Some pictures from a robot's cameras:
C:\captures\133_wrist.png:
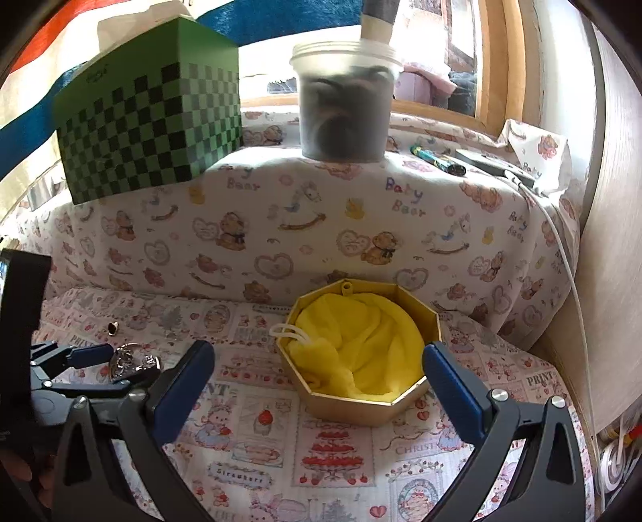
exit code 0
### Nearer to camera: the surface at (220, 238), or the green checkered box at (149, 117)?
the green checkered box at (149, 117)

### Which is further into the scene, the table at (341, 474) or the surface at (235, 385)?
the surface at (235, 385)

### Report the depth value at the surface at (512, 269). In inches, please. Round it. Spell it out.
eight inches

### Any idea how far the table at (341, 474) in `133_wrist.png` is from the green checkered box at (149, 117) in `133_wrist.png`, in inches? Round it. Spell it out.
eleven inches

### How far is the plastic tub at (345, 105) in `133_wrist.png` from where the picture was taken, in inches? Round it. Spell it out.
six inches

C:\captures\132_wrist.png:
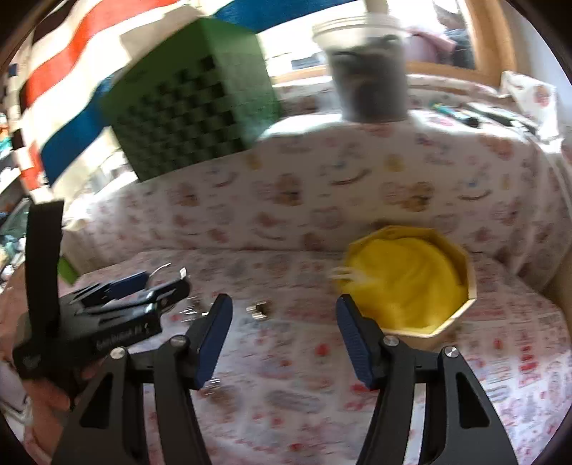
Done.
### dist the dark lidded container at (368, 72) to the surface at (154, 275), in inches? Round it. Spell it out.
fifteen inches

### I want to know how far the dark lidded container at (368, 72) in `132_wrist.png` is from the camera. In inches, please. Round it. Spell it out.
five inches

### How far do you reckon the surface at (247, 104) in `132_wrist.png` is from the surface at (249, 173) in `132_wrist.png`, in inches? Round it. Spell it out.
three inches

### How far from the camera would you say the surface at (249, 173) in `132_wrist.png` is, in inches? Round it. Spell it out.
nine inches

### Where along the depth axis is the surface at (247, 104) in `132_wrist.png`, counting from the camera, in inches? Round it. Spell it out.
seven inches

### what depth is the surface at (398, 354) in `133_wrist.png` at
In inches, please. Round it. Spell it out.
seven inches

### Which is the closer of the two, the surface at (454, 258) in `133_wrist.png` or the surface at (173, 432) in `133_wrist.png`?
the surface at (173, 432) in `133_wrist.png`

